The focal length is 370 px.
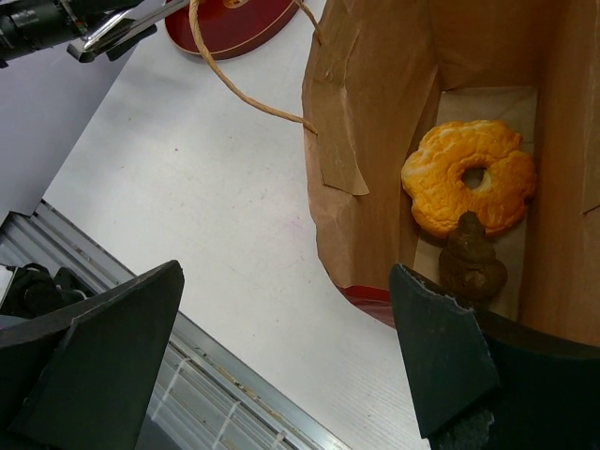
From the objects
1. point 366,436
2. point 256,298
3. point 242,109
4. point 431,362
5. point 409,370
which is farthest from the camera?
point 242,109

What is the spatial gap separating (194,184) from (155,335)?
493mm

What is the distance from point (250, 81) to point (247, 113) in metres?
0.062

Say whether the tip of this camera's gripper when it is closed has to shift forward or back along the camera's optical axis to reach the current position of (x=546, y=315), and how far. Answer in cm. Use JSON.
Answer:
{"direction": "forward", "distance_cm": 12.3}

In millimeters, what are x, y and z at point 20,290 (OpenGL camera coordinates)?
(-367, -78, -475)

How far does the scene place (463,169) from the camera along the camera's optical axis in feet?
1.341

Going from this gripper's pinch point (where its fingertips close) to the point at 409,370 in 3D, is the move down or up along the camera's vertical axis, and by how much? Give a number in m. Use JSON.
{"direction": "down", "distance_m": 0.031}

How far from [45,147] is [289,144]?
0.529m

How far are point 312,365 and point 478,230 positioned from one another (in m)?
0.245

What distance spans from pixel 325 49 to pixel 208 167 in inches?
14.46

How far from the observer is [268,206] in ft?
1.730

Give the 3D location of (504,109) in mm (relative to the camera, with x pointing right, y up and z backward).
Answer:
(248, 147, -440)

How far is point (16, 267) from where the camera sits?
48.0 centimetres

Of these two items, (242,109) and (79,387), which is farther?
(242,109)

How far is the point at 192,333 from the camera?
519mm

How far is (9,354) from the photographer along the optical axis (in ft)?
0.203

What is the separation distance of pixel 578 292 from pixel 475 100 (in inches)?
13.03

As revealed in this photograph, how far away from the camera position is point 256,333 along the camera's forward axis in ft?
1.586

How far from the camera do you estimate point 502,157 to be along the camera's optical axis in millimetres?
394

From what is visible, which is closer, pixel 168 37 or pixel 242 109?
pixel 242 109

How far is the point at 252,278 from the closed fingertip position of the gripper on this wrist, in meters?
0.365

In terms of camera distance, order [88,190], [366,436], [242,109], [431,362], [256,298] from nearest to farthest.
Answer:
[431,362] < [366,436] < [256,298] < [242,109] < [88,190]

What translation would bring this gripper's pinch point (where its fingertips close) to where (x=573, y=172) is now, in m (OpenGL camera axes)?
(0.185, 0.054, -0.087)

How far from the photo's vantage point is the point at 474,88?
450mm

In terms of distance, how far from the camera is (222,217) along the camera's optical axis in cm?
55.1

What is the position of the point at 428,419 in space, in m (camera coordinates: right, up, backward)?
(0.037, -0.055, -0.106)

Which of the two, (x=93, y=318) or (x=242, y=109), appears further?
(x=242, y=109)
